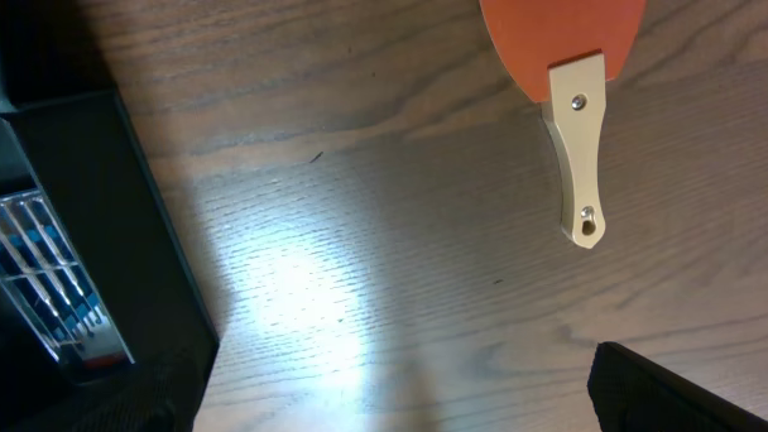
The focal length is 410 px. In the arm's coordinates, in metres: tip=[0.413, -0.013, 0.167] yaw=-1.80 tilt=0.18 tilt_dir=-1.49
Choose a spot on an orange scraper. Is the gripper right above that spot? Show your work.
Orange scraper: at (562, 38)
Where the gripper would land: (345, 178)
Error right in the picture ≈ 0.122 m
Error up in the picture ≈ 0.083 m
Picture right, in the arm's axes = (cos(yaw), sin(yaw)) = (cos(-1.80), sin(-1.80)) = (-0.227, -0.974)
Picture up, in the arm's axes = (-sin(yaw), cos(yaw)) = (0.974, -0.227)
Move = error right × picture right + error up × picture up = 0.122 × (-0.227, -0.974) + 0.083 × (0.974, -0.227) = (0.053, -0.138) m
New position = tip + move = (0.413, -0.013) + (0.053, -0.138) = (0.466, -0.151) m
Length of the move = √(0.053² + (-0.138)²) = 0.148 m
Lined up (within 0.02 m)? 0.148 ≥ 0.02, so no
